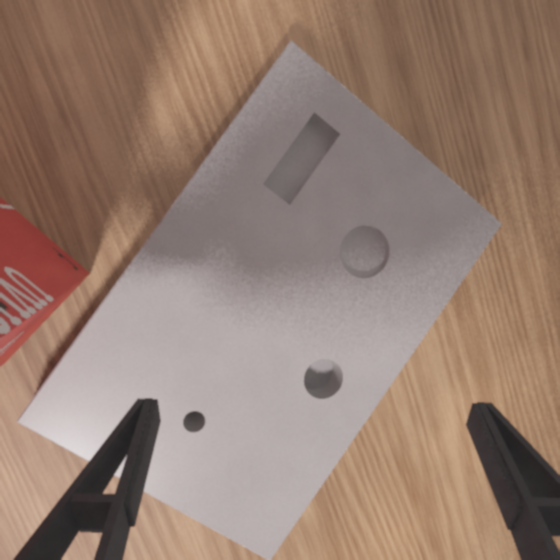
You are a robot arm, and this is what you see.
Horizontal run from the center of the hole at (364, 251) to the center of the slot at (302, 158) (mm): 37 millimeters
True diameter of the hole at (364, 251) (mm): 18 millimeters
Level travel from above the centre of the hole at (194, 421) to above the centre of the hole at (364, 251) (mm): 79 millimeters
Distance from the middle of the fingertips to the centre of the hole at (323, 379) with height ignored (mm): 23 millimeters
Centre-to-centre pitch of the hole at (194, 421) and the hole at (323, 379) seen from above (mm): 45 millimeters
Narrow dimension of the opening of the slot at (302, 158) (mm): 11 millimeters
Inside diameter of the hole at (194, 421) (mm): 7 millimeters
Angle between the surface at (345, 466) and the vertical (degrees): 90°
